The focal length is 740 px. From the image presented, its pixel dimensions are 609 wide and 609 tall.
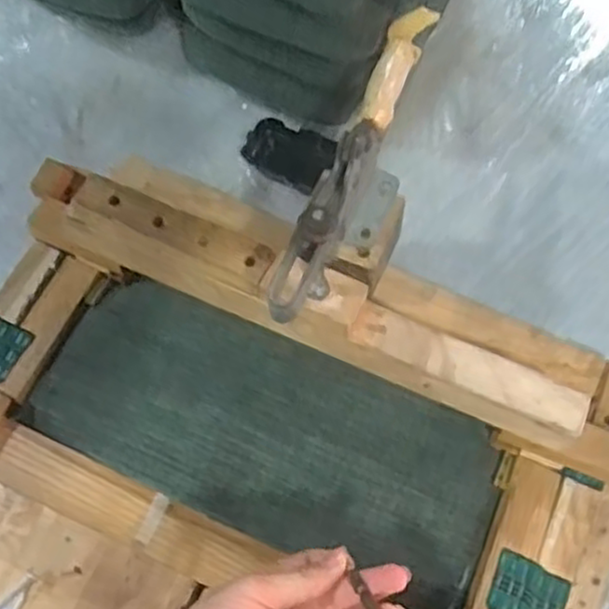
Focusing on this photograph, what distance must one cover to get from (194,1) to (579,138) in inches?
15.07

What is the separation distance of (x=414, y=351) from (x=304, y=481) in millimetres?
128

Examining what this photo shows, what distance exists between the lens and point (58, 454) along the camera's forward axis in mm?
588

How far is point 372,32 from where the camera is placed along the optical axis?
1.936 ft

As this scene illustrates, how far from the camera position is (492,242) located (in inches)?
27.12

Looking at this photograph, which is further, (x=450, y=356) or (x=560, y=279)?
(x=560, y=279)

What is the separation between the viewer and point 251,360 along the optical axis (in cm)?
59.0

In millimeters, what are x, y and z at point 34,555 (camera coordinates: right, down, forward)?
(-216, 201, 598)

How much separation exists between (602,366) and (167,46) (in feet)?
1.735

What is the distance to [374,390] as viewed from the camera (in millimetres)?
574

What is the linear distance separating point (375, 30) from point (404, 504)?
14.42 inches

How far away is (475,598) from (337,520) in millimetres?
110

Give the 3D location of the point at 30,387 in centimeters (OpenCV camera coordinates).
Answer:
(-21.8, 6.6, 59.5)

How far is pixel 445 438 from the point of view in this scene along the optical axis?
1.867 ft

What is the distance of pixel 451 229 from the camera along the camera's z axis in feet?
2.271

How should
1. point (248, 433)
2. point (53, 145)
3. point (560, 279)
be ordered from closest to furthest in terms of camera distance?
point (248, 433), point (560, 279), point (53, 145)

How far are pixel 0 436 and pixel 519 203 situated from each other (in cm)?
49.6

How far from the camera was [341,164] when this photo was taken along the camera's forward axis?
1.578 feet

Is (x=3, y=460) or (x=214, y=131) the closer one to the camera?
(x=3, y=460)

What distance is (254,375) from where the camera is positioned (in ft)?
1.922

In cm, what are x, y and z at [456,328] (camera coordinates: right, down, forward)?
(12.4, 2.0, 60.5)

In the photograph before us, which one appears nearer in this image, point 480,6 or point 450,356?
point 450,356

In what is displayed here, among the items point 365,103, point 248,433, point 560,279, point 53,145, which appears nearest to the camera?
point 365,103
